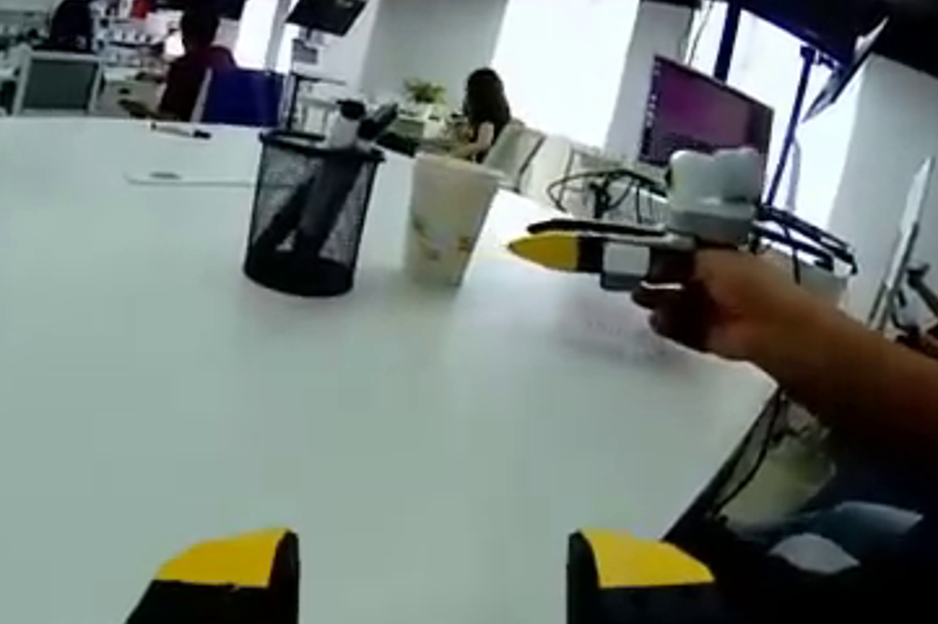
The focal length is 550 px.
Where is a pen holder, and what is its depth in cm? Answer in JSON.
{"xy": [313, 196], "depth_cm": 33.9}
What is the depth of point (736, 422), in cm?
32.7
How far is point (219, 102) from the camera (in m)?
2.34
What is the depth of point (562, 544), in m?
0.19
